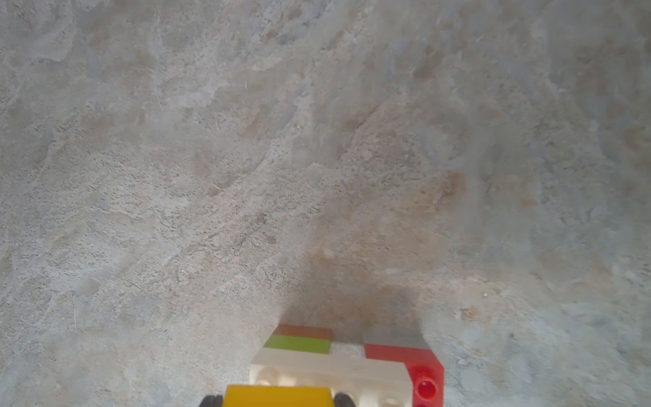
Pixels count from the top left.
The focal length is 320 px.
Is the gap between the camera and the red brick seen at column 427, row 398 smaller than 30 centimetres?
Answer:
Yes
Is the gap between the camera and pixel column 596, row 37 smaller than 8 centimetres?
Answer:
No
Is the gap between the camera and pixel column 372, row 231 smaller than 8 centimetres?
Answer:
No
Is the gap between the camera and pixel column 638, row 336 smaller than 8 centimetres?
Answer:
No
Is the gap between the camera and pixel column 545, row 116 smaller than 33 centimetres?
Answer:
Yes
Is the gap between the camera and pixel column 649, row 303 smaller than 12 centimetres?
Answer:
No
